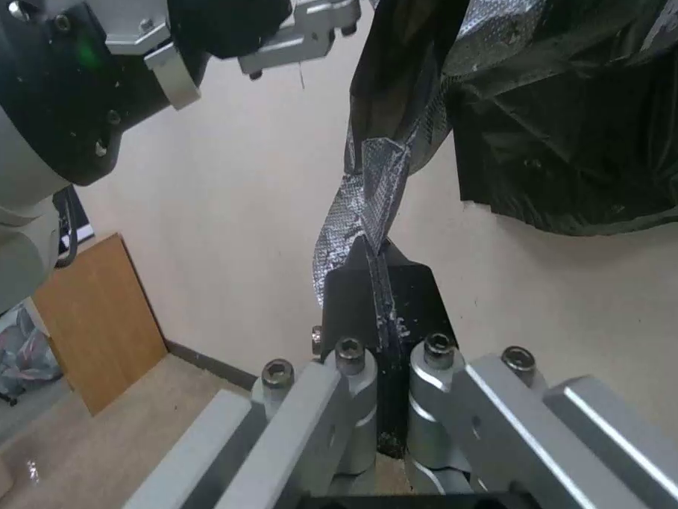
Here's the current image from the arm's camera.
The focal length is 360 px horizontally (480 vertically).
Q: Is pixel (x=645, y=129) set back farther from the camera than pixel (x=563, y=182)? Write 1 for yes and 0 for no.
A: 0
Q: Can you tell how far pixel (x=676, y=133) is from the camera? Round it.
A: Around 27 cm
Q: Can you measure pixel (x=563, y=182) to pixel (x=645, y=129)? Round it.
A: Around 7 cm
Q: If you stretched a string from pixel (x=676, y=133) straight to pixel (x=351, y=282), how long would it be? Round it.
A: Around 30 cm
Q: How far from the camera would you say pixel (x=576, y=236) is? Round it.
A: Around 38 cm
